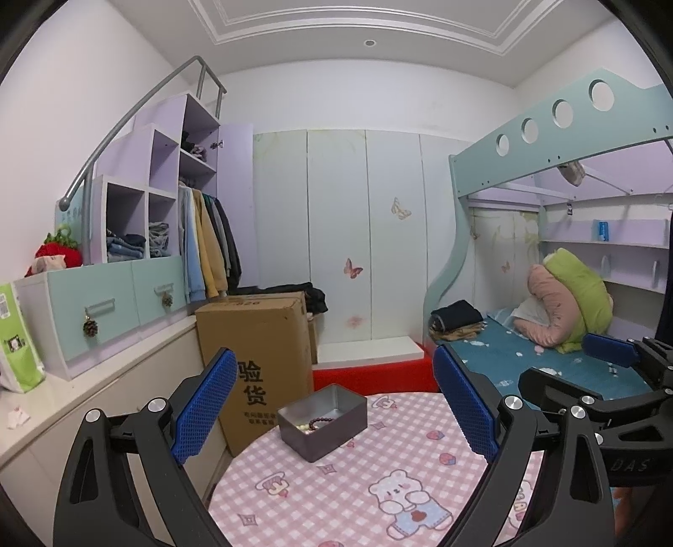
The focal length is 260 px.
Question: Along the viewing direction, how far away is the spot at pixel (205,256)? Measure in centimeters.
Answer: 113.6 centimeters

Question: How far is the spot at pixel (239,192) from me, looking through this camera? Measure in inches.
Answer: 60.5 inches

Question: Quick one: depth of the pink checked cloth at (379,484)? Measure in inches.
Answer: 11.5 inches

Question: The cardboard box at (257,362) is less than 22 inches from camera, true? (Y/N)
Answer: N

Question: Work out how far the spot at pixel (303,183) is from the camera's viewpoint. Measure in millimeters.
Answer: 1622 millimeters

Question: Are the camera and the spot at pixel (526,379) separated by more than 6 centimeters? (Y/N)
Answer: Y

